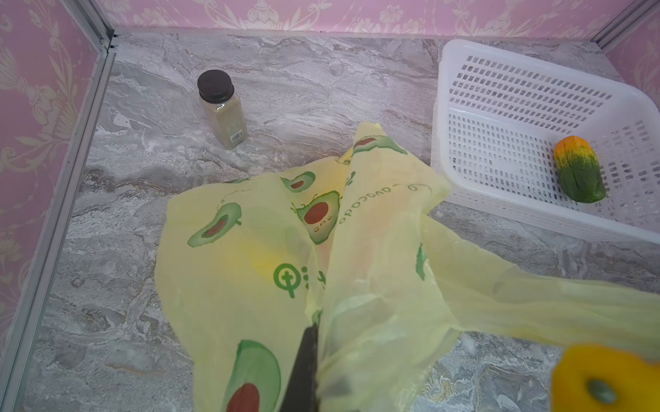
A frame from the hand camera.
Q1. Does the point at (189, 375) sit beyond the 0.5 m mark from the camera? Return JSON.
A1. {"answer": false}

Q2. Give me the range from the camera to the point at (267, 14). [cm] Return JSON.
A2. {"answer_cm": 50.0}

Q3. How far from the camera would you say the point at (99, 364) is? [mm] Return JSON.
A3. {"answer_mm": 273}

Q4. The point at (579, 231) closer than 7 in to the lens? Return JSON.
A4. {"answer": false}

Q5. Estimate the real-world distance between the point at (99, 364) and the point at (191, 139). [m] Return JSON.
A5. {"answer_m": 0.294}

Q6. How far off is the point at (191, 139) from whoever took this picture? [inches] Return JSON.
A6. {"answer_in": 15.3}

